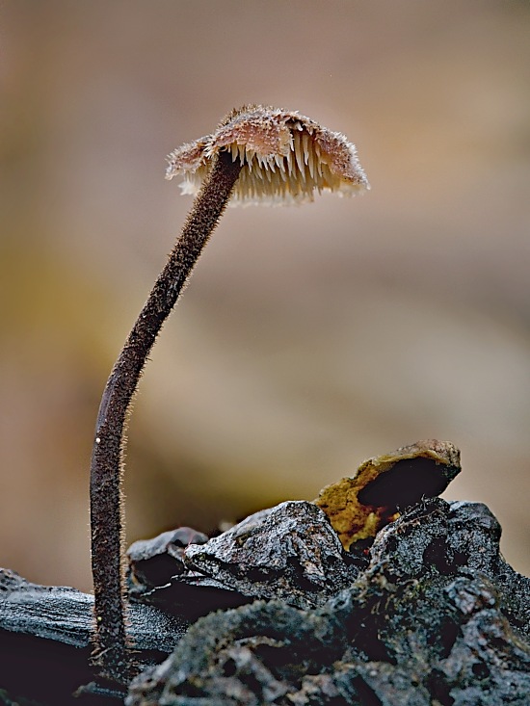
### Planning a pinch grasp on the mushroom stem seen at (118,421): how wide is it?
0.2cm.

### So how far is the mushroom seen at (211,173) from the mushroom cap seen at (274,157)?
0.6cm.

### Could you estimate how far the mushroom cap seen at (274,157) is from the camera?
8.9cm.

### Judging true size rather than image size, which is larger, the mushroom cap seen at (274,157) or the mushroom stem seen at (118,421)?
The mushroom stem.

### What's the physical length of the mushroom?
4.9cm.

### Along the viewing direction, how far away is the mushroom stem seen at (118,421)?
8.6cm.

